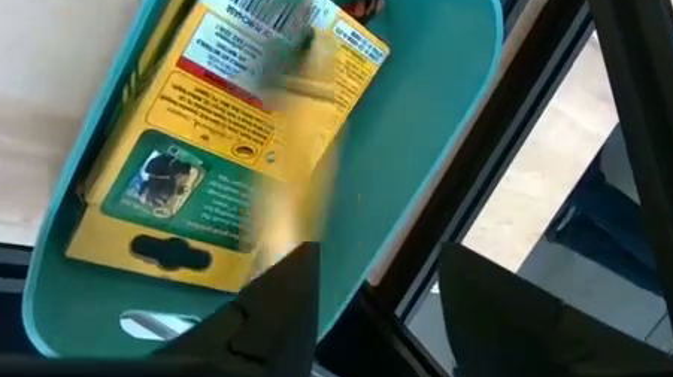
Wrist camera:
forward reach from fingertips to the blue basket near 439,24 ... 3 in
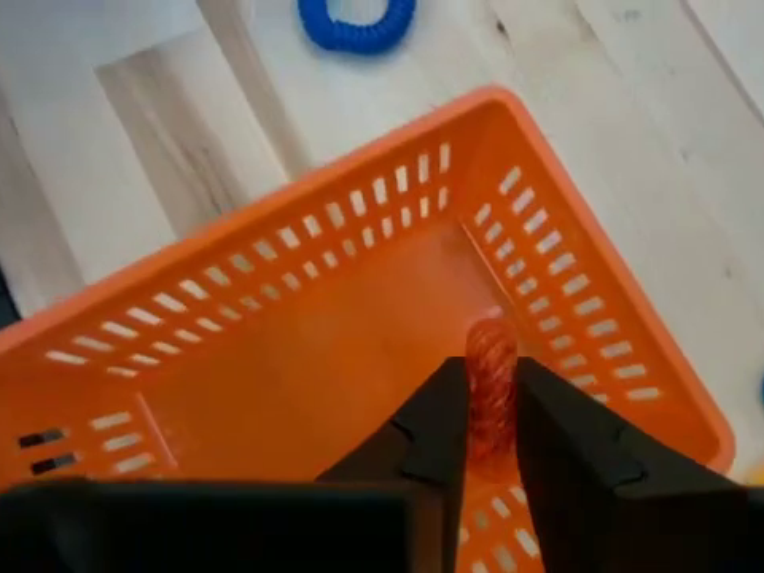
forward reach from fingertips to the orange basket near 220,368 ... 2 in
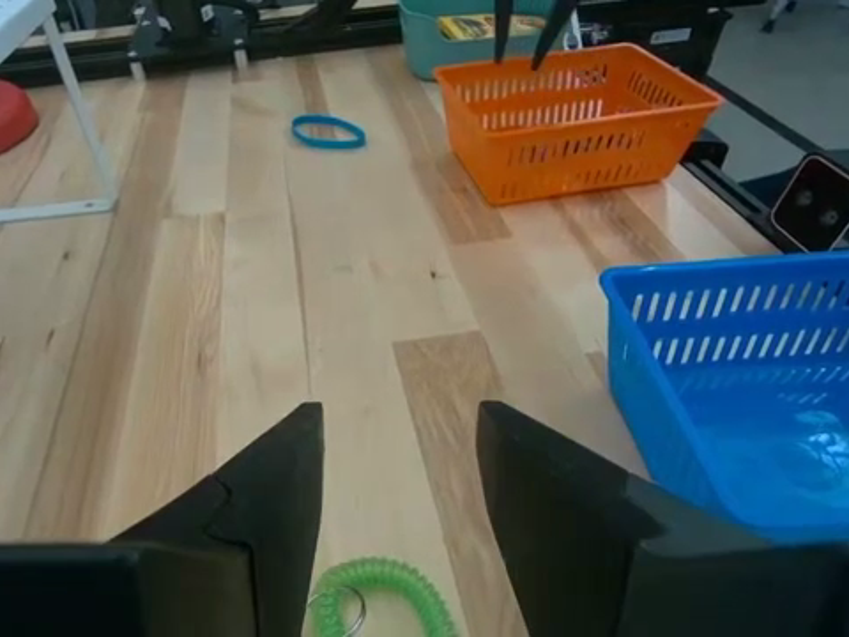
forward reach from fingertips to the blue basket near 764,344 ... 5 in
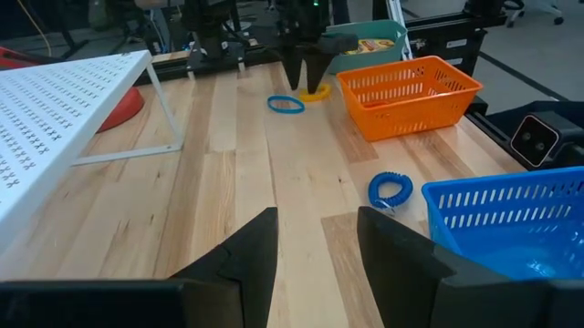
forward reach from fingertips to the blue basket near 505,219 ... 5 in
